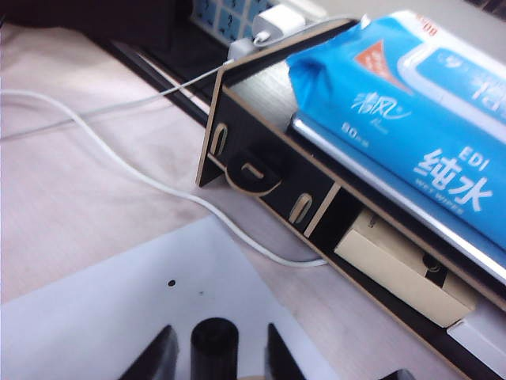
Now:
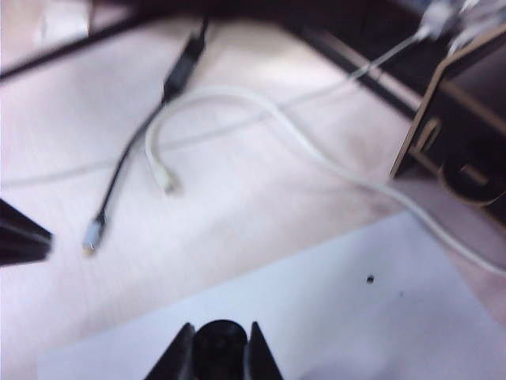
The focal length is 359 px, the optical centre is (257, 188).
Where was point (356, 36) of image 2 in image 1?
[169, 60]
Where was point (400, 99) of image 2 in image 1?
[207, 118]
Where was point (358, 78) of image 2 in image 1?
[167, 97]
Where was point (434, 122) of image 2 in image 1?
[221, 126]
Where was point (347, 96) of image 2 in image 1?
[157, 111]
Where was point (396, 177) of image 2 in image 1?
[202, 185]
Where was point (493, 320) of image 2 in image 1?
[282, 305]
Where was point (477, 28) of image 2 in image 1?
hidden
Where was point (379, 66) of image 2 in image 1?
[190, 88]
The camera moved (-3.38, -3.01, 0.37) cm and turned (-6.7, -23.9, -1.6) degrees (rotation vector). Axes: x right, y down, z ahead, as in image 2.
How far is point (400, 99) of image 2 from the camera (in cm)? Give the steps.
In image 1: (207, 118)
Lens distortion: small
Corrected for the turn = (207, 118) rotated by (6.7, 23.9, 1.6) degrees = (364, 70)
Shift in x = 364 - 400 = -36 px
Pixels from centre = 364 - 257 = 107 px
Depth = (focal length × move right - pixels from centre × move ahead) / shift = (359 × (-3.38) - 107 × 0.37) / (-36) = (-1213.42 - 39.59) / (-36) = -1253.01 / (-36) = 34.8 cm
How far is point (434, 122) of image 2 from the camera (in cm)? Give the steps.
In image 1: (221, 126)
Lens distortion: small
Corrected for the turn = (221, 126) rotated by (6.7, 23.9, 1.6) degrees = (379, 78)
Shift in x = 379 - 434 = -55 px
Pixels from centre = 379 - 257 = 122 px
Depth = (focal length × move right - pixels from centre × move ahead) / shift = (359 × (-3.38) - 122 × 0.37) / (-55) = (-1213.42 - 45.14) / (-55) = -1258.56 / (-55) = 22.9 cm
